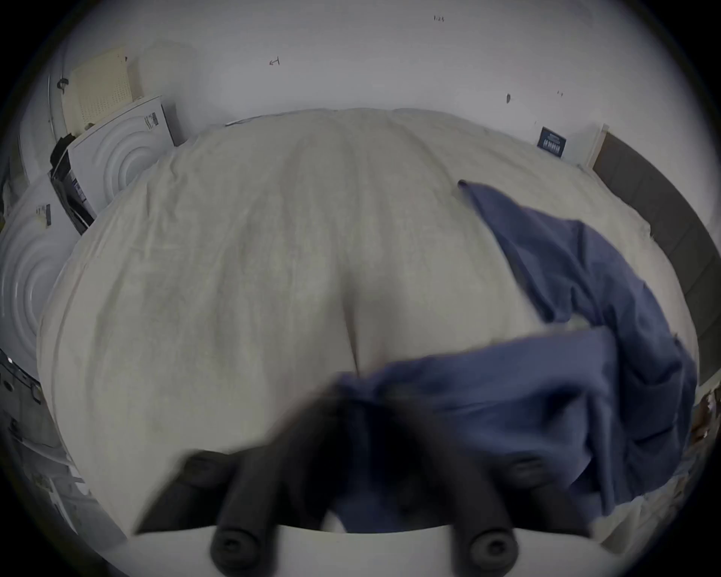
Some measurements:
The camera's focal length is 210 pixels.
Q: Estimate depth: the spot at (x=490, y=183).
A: About 23.7 centimeters.
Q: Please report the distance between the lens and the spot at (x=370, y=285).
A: About 14.0 centimeters.
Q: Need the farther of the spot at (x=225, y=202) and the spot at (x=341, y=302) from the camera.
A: The spot at (x=225, y=202).
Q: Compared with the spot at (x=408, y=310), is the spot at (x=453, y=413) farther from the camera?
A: No.
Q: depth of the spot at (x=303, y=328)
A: About 12.2 centimeters.
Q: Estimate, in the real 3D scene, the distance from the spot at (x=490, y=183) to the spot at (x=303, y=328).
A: About 29.4 centimeters.
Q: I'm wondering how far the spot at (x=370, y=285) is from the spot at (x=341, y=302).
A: About 2.3 centimeters.
